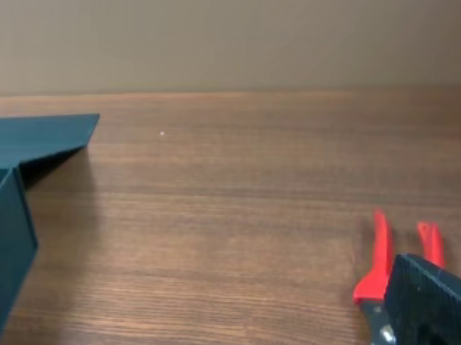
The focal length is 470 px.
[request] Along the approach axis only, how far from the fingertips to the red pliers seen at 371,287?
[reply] About 15.2cm, forward only.
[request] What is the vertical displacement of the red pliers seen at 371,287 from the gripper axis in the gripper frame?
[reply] Just 16.0cm down.
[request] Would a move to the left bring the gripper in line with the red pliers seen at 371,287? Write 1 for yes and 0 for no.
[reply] 0
